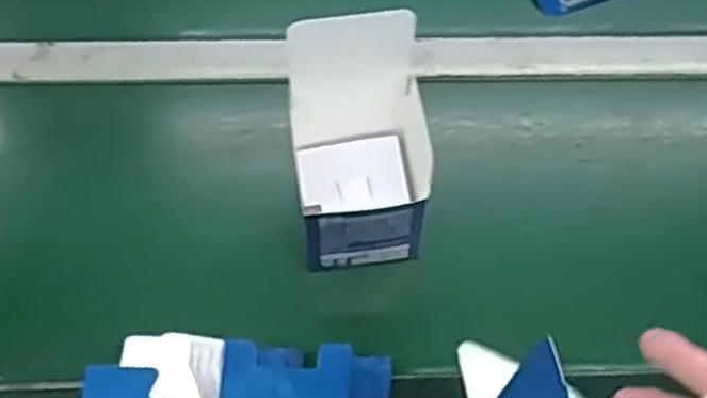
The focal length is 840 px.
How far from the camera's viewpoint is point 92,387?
0.510m

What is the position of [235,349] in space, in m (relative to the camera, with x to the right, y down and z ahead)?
(-0.073, 0.093, 0.528)

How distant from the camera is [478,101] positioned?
681 mm

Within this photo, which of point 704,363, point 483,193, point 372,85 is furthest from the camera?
point 483,193

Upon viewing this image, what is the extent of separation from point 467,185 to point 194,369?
0.259 meters

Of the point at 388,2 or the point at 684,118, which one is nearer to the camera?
the point at 684,118

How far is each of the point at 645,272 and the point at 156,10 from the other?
54.0 cm

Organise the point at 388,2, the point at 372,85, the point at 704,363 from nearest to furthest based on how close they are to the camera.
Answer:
the point at 704,363
the point at 372,85
the point at 388,2

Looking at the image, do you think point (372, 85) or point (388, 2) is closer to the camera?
point (372, 85)

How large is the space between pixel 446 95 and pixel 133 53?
260mm

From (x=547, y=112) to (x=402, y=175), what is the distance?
0.495 ft

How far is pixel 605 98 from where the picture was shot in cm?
67.3

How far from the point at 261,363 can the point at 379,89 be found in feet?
0.624

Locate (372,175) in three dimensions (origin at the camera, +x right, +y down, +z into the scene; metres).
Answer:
(0.014, -0.017, 0.588)

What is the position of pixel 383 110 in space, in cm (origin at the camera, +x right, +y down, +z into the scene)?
(2.0, -6.0, 55.8)

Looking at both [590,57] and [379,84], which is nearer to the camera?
[379,84]

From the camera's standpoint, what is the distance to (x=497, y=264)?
0.663 meters

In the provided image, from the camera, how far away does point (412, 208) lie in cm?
56.2

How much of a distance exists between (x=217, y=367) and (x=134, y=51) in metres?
0.288

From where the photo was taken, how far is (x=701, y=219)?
681 mm

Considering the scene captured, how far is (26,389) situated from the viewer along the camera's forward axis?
0.571m

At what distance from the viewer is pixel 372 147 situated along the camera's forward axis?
1.927ft

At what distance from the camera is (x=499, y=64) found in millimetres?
693
